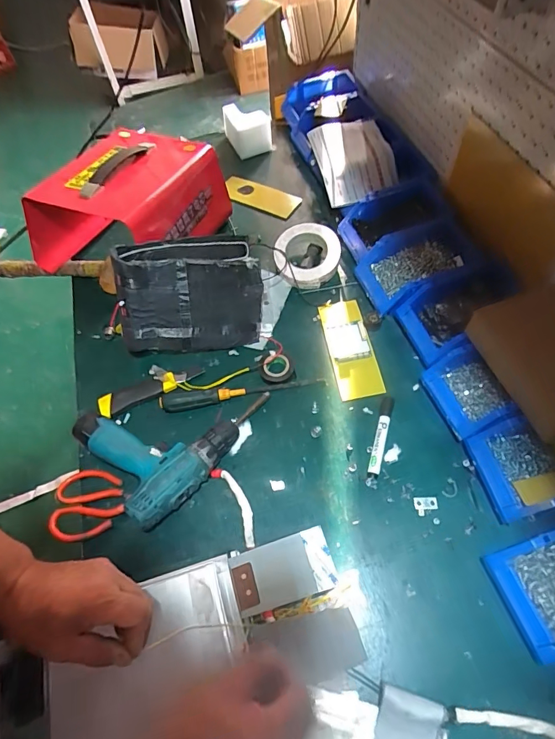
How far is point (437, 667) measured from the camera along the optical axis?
1.585ft

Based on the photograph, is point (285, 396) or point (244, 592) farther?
point (285, 396)

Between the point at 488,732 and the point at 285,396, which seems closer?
the point at 488,732

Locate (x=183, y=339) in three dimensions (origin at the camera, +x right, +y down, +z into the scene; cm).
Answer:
(-15.5, -4.9, 69.3)

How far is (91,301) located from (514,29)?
1130 millimetres

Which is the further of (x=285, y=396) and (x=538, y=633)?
(x=285, y=396)

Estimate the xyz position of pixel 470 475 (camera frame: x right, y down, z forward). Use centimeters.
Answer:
(27.1, 14.8, 59.0)

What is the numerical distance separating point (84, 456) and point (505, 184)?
2.572ft

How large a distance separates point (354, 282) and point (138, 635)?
641 millimetres

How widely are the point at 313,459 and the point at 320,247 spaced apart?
16.51 inches

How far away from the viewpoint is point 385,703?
0.451 m

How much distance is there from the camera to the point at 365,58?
124.5cm

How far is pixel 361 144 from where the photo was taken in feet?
2.808

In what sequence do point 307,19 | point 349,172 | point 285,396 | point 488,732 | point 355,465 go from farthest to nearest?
1. point 307,19
2. point 349,172
3. point 285,396
4. point 355,465
5. point 488,732

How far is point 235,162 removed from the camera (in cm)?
105.9

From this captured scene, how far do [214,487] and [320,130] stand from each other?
0.771 meters

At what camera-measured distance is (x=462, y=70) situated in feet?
3.858

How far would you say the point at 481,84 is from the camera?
3.727ft

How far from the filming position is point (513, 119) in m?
1.055

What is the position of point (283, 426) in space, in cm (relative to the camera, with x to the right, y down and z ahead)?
(0.9, 8.8, 65.4)

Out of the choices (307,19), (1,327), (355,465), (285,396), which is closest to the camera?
(355,465)

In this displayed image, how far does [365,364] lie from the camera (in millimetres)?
692

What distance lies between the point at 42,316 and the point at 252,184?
1.148m
